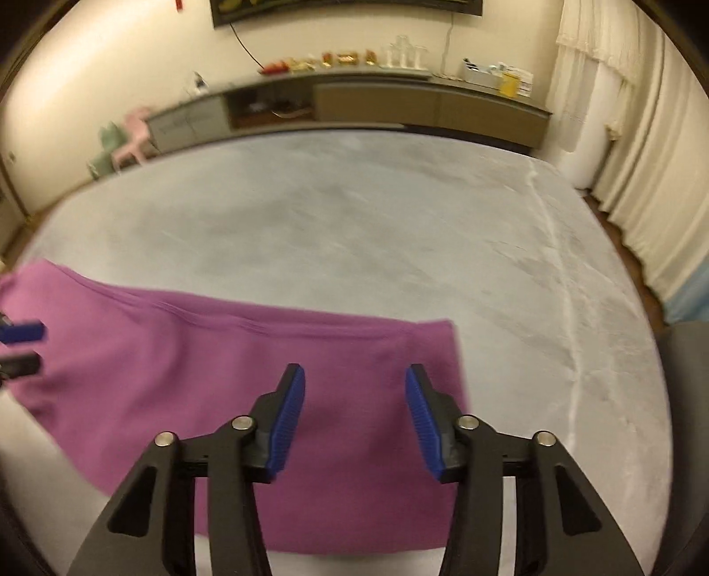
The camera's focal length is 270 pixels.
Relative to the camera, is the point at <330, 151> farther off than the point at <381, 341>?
Yes.
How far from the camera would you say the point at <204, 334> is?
0.165 m.
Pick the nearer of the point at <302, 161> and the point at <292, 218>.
The point at <292, 218>.
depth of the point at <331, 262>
0.195 m.
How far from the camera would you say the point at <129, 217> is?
0.271 m.
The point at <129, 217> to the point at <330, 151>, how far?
0.298 m.
